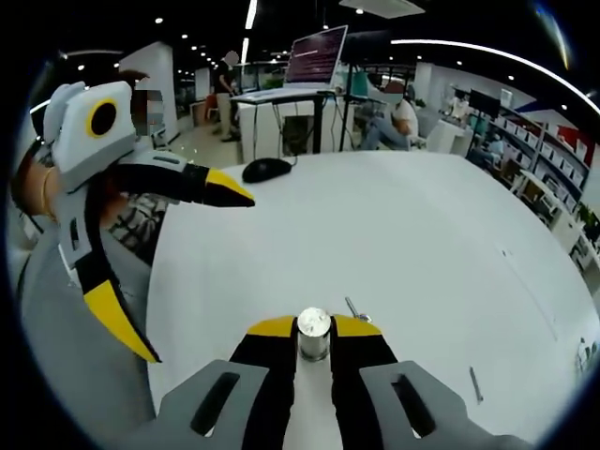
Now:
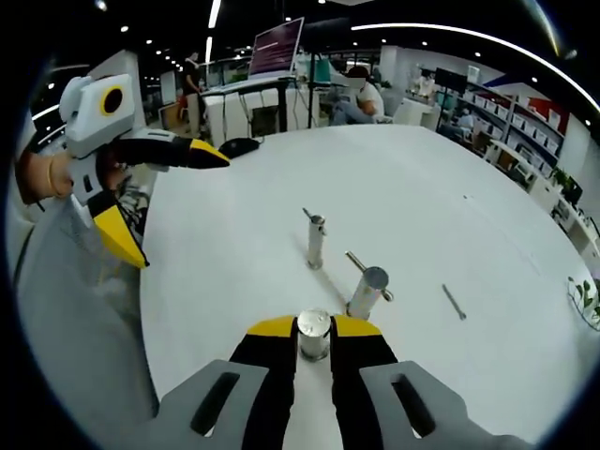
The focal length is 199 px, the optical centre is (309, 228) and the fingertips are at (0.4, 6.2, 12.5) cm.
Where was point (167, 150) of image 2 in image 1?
[177, 181]
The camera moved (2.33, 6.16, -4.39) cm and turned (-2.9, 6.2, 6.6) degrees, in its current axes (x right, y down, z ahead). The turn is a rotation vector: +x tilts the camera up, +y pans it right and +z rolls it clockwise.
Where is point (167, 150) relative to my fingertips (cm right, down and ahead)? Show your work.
Match in image 1: (177, 181)
Lens distortion: too large to triangulate
Depth ≈ 16.8 cm
Right of the camera ≈ -16.0 cm
Down from the camera ≈ -8.7 cm
From the fingertips = (right, down, depth) − fingertips = (-16.0, -8.7, 16.8) − (0.4, 6.2, 12.5) = (-16.4, -14.9, 4.3) cm
Between the fingers? no
